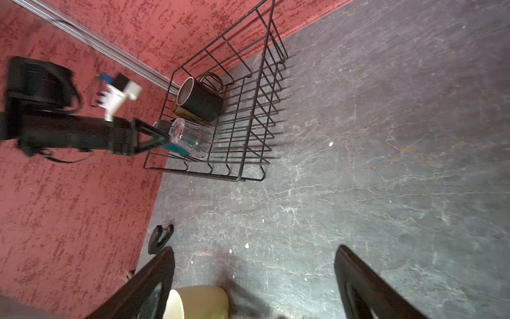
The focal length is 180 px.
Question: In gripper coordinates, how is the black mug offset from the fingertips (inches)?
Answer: 6 to the left / 0 up / 16 forward

